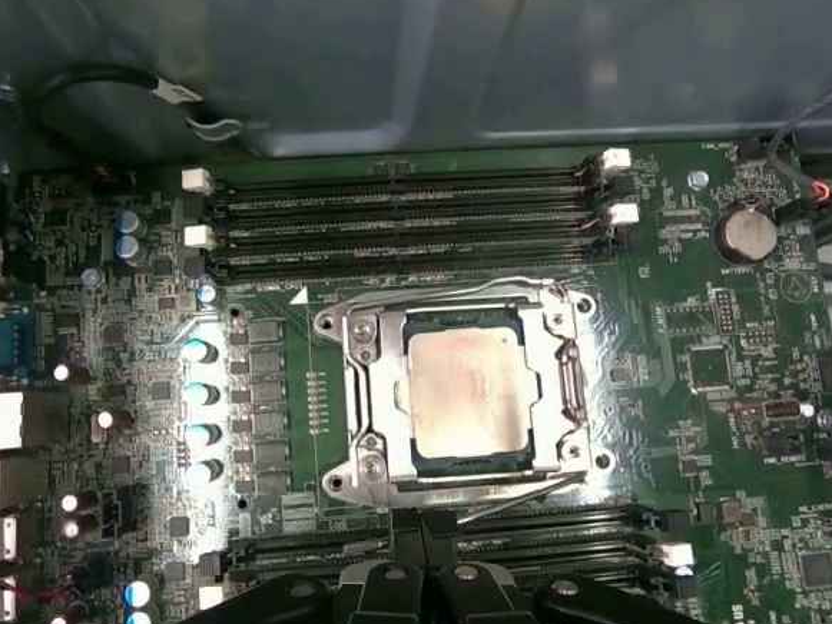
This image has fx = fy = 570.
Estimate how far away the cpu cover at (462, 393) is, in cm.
19.8
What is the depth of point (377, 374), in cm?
19.6
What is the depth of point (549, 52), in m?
0.161
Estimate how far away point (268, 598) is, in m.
0.103
